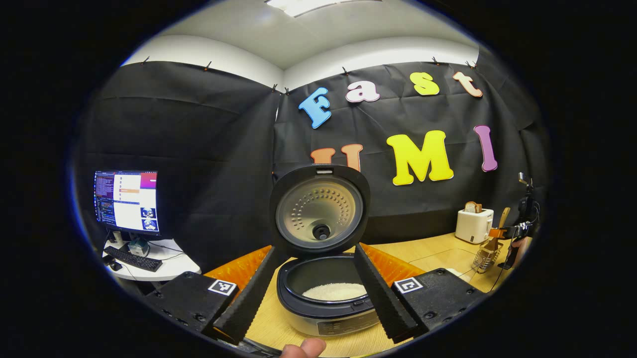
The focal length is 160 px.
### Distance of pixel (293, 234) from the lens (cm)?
Approximately 32.2 cm.

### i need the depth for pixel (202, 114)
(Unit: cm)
That's 62.1 cm.

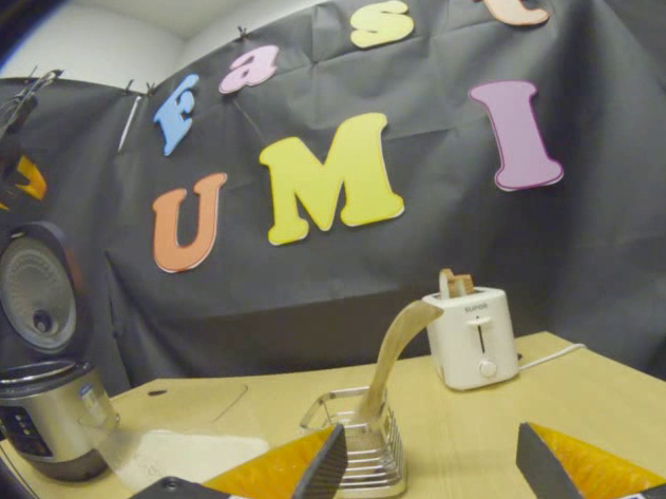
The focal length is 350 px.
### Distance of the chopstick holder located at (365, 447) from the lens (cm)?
Approximately 24.8 cm.

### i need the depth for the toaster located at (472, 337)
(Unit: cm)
That's 47.6 cm.

